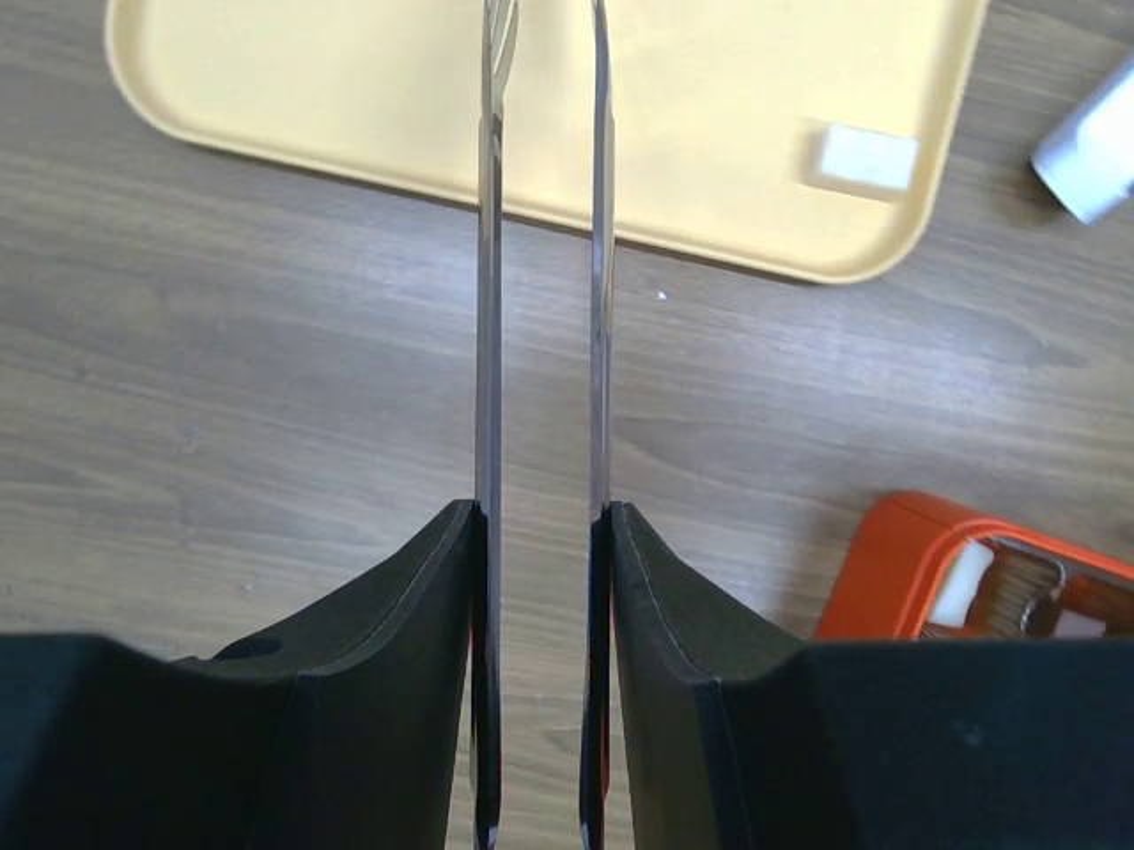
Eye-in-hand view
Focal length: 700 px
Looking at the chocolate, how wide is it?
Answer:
Something like 0.8 inches.
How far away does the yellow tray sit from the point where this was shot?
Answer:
Estimated at 10.2 inches.
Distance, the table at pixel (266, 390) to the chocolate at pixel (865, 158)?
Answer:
My estimate is 9.6 inches.
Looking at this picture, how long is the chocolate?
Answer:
1.4 inches, roughly.
